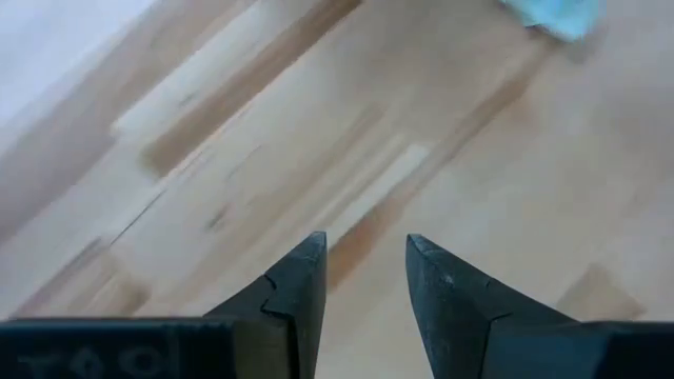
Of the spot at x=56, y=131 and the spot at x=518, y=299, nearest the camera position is the spot at x=518, y=299.
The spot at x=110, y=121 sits 187 mm from the camera.
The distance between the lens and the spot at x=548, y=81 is 182 mm.
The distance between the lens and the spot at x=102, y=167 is 183 mm.
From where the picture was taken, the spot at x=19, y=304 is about 173 mm away.
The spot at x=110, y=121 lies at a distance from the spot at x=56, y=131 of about 31 mm.
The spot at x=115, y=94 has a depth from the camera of 190 mm.
